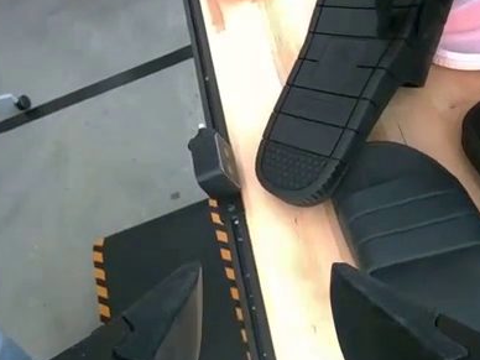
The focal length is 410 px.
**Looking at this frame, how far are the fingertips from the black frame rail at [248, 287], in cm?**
About 24.2 cm

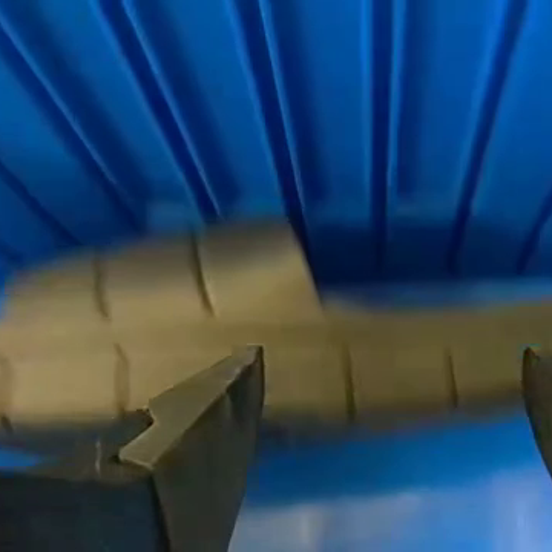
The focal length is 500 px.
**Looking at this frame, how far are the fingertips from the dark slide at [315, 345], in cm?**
About 2.2 cm

